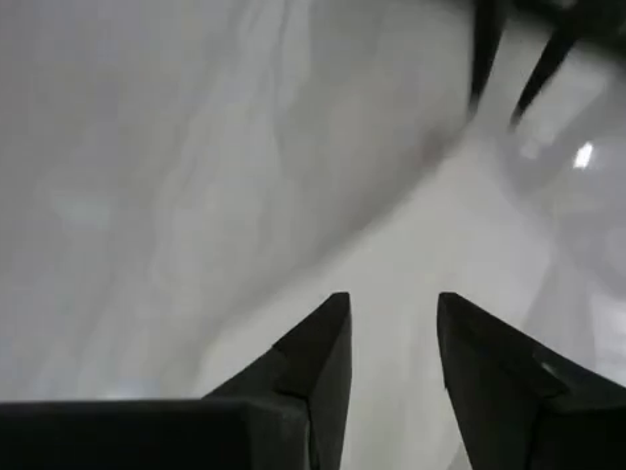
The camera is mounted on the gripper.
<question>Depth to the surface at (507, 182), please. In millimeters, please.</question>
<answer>374 millimeters.</answer>
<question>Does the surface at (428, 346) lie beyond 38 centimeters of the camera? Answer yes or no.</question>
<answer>No.</answer>
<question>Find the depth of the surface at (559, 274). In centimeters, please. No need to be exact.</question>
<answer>34 centimeters.</answer>
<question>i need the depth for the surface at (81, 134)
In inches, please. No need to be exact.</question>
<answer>12 inches.</answer>
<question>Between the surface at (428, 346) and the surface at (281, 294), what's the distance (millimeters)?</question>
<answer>106 millimeters.</answer>
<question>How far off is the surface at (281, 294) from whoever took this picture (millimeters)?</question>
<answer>282 millimeters.</answer>
